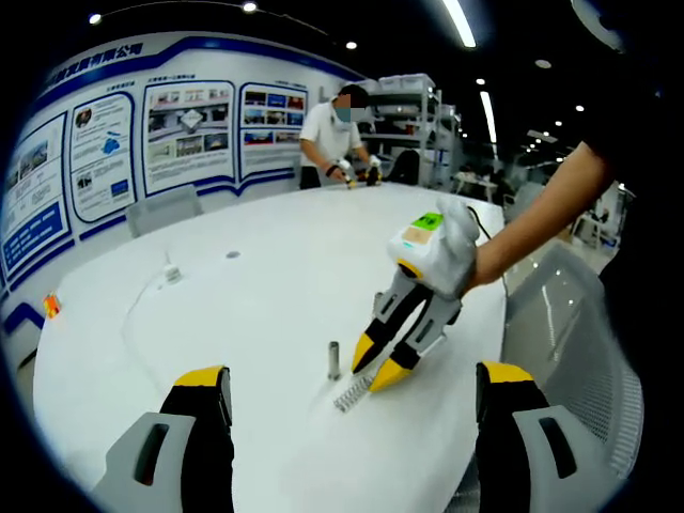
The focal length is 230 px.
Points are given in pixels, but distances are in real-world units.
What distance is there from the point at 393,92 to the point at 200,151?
209.8 cm

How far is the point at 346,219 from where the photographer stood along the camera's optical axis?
0.803 metres

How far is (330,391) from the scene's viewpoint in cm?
22.7

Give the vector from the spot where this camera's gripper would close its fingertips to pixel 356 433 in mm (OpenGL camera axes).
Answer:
(4, -114, -65)

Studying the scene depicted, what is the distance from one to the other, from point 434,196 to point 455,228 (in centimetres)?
141.0

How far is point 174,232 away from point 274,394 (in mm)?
804

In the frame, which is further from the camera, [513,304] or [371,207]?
[371,207]

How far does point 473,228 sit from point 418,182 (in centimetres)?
221.5

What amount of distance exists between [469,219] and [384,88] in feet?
8.940

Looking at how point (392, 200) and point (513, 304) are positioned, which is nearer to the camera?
point (513, 304)

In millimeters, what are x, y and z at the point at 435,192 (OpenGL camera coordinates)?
(655, 523, -1565)

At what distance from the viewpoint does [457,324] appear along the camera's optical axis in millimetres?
327

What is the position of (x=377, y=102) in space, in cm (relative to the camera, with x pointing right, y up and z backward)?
(38.4, 211.0, -242.6)

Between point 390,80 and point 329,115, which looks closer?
point 329,115

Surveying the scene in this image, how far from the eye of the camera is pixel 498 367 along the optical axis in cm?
8.4

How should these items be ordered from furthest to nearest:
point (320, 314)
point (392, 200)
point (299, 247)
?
point (392, 200) → point (299, 247) → point (320, 314)

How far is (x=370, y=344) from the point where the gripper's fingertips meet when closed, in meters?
0.125

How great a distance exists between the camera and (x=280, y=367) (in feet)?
0.830

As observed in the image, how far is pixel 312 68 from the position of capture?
2077 millimetres

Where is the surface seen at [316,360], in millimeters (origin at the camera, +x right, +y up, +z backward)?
(-40, -125, -267)

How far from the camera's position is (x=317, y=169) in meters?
1.578

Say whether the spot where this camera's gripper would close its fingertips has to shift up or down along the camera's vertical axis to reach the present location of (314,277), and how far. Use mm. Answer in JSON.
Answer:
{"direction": "up", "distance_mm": 28}

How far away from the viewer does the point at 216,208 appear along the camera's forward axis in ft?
6.483

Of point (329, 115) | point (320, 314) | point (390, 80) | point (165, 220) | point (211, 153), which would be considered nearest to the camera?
point (320, 314)

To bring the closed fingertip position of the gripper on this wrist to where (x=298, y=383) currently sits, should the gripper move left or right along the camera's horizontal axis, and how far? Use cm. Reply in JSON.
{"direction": "left", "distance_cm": 6.2}

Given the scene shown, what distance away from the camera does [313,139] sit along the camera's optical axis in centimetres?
134.7

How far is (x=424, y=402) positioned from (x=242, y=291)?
0.355 m
